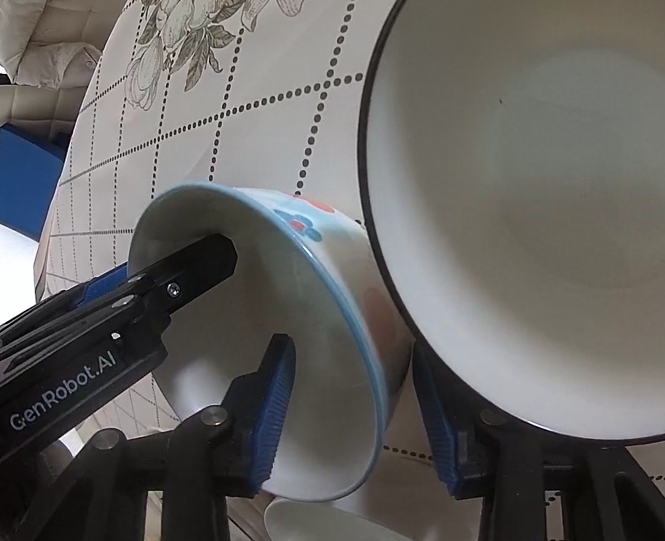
Which has the lower depth value, the surface at column 50, row 302 or the surface at column 149, row 476?
=> The surface at column 149, row 476
Compute the depth of the surface at column 469, row 531 in camera coordinates. Measure in m.
=> 0.162 m
What's the spatial distance between the surface at column 344, row 40 and the surface at column 477, row 516 in m?
=> 0.236 m
The surface at column 128, row 58 nearer to the lens than the surface at column 344, row 40? (Y/N)
=> N
